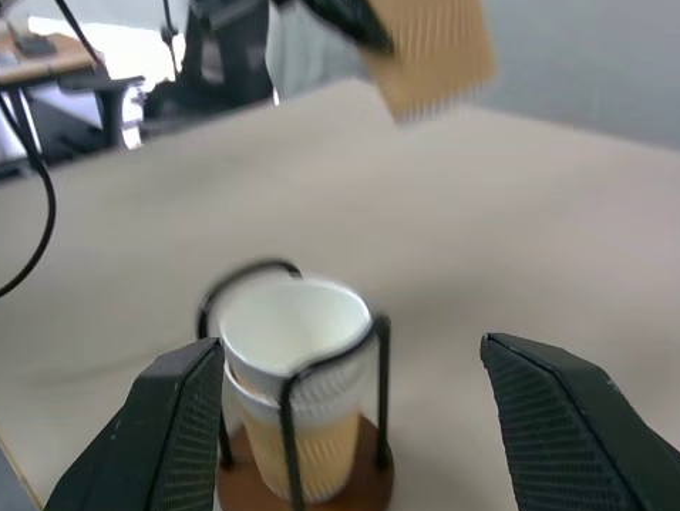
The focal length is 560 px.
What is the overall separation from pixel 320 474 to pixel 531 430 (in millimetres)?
214

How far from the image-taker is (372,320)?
25.3cm

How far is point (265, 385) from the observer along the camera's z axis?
0.243m

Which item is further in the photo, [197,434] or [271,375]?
[271,375]

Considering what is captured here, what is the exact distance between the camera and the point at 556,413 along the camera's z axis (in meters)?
0.078

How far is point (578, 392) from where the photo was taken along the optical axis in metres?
0.078

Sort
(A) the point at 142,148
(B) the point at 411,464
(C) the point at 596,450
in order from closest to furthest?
(C) the point at 596,450 → (B) the point at 411,464 → (A) the point at 142,148

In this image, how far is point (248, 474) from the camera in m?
0.308

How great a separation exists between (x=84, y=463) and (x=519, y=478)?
0.066 m

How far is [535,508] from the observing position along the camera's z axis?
0.278 feet

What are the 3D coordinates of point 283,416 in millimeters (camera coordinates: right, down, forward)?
(-24, 69, 236)

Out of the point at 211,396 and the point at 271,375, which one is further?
the point at 271,375

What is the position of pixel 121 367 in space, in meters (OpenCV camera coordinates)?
(-0.160, 0.083, 0.399)

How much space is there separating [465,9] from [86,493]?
0.856ft

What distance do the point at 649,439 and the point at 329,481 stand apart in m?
0.242

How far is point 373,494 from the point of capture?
0.988 feet

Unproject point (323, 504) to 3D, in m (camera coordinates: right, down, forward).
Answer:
(-0.009, 0.133, 0.294)

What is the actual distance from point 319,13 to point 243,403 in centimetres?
18.8

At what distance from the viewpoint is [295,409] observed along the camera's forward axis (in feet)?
0.799

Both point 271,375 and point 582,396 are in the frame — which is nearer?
point 582,396

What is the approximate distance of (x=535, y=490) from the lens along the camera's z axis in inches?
3.34

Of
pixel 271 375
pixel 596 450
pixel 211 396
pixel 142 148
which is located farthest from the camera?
pixel 142 148

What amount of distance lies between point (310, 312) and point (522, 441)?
0.672 feet
